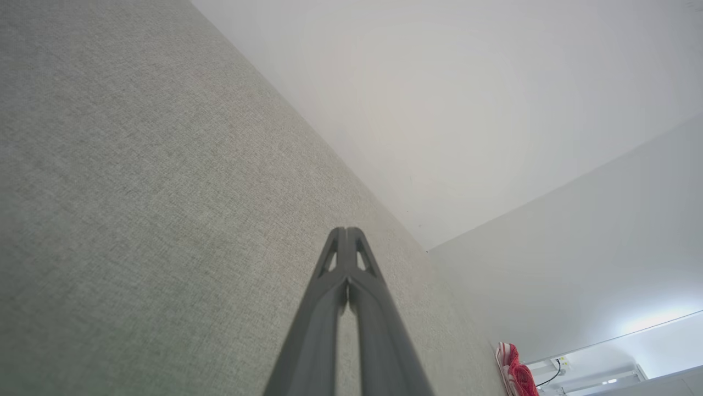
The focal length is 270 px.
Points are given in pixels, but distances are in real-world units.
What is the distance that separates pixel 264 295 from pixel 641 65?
763 mm

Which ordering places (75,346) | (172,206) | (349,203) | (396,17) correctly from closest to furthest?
(75,346) → (172,206) → (349,203) → (396,17)

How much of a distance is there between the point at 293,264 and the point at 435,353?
0.668 ft

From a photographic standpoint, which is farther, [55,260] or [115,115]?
[115,115]

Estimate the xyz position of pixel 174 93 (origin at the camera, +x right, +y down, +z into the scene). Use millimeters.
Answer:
(-151, -84, 229)

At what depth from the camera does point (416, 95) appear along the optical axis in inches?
22.76

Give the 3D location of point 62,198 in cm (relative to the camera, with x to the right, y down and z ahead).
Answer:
(-15.0, 0.4, 13.3)

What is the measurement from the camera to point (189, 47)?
28.8 centimetres

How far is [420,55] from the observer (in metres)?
0.531

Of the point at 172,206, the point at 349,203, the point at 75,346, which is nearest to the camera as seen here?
the point at 75,346

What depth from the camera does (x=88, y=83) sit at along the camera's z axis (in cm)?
17.4

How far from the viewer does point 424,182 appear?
70.6cm

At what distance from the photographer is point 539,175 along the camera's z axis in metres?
0.662

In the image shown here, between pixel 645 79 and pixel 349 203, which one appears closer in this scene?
pixel 349 203

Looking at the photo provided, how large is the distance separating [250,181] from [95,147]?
104 millimetres

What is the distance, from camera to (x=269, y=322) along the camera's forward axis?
18.2cm

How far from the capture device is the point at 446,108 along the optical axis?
0.592 m

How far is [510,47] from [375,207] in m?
0.406

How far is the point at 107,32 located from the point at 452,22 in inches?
19.85

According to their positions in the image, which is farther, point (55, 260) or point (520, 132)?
point (520, 132)

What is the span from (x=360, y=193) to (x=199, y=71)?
242mm

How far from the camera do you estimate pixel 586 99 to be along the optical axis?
54.1 centimetres

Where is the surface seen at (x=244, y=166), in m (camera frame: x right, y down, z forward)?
(-0.095, -0.022, 0.242)
